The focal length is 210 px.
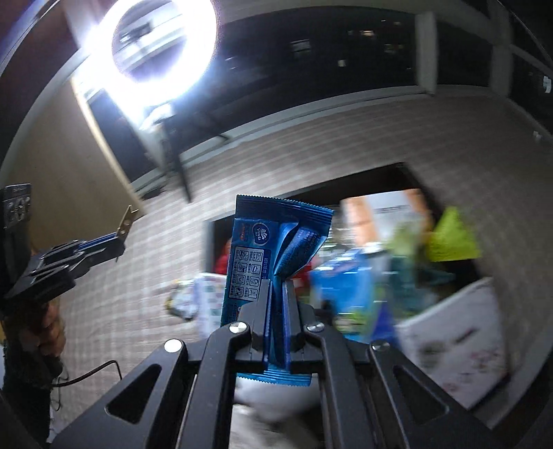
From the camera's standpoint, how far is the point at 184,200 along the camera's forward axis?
0.443 metres

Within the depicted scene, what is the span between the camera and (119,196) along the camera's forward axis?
414 millimetres

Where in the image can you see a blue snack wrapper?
[256,249]

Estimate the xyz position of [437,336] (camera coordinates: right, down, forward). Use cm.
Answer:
(13.6, 9.1, 12.5)

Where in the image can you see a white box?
[456, 342]

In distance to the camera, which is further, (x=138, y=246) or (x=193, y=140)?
(x=193, y=140)

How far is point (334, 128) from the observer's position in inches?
18.35

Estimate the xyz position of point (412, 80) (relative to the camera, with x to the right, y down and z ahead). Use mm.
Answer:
(491, -538, 507)

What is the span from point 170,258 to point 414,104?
30.81 inches

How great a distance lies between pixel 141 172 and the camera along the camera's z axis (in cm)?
53.4

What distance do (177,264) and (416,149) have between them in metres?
0.533

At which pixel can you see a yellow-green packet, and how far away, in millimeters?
(453,238), 167 millimeters

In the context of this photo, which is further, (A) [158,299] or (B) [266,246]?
(A) [158,299]

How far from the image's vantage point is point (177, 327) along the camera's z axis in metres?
0.274

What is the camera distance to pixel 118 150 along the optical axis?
45.9 cm

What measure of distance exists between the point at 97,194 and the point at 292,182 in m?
0.479

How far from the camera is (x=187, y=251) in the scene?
14.01 inches

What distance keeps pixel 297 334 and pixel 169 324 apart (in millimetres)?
294

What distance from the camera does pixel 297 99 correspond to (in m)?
0.529
